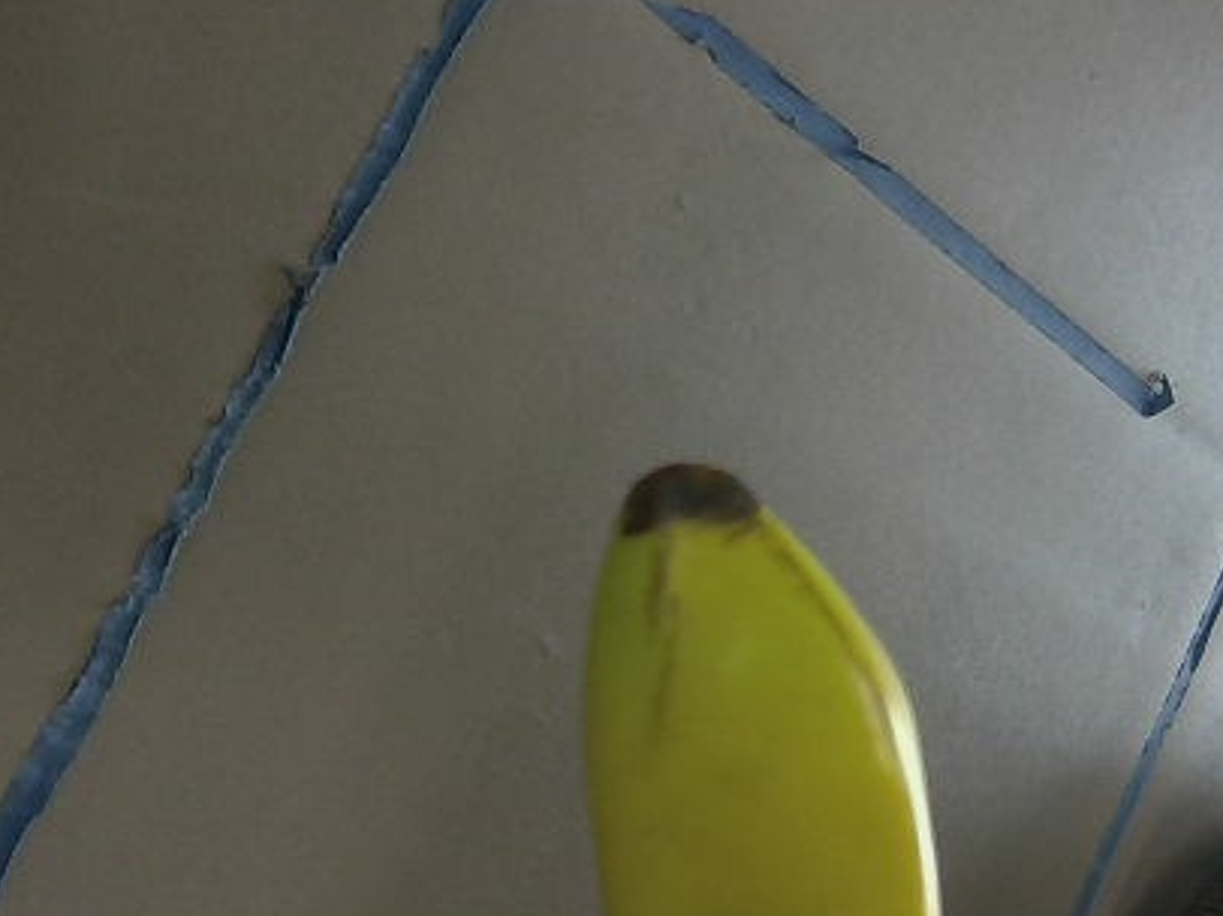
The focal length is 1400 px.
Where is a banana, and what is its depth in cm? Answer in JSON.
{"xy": [766, 869], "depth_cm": 14.3}
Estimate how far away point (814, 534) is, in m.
0.428
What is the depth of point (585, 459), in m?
0.375
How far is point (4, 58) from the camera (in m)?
0.277
